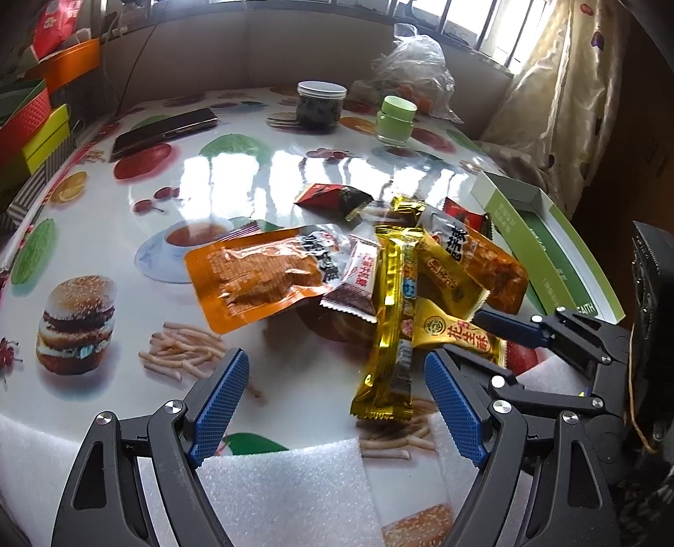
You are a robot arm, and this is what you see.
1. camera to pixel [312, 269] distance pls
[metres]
Around 0.167 m
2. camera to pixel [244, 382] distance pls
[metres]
Around 0.105 m
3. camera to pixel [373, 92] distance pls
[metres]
Around 0.449 m
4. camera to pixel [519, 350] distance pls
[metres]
Around 0.178 m
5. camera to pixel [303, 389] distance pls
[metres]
Around 0.139 m
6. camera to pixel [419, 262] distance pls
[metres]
Around 0.189 m
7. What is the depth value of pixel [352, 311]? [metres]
Around 0.152 m
